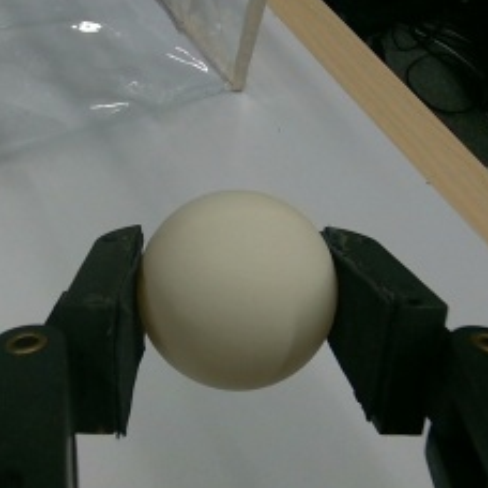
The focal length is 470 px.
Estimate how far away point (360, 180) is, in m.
0.330
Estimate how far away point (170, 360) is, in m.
0.088
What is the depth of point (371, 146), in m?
0.351
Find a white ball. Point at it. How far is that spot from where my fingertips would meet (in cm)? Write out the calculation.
Where the fingertips would meet: pixel (230, 264), depth: about 11.2 cm
White ball: pixel (236, 283), depth: about 8.1 cm
Forward = object depth - fingertip depth = 8.1 - 11.2 = -3.1 cm
Right of the fingertips: about -0.1 cm
Down from the fingertips: about 0.2 cm
Distance = sqrt(forward^2 + right^2 + down^2) = sqrt((-3.1)^2 + (-0.1)^2 + 0.2^2) = 3.1 cm
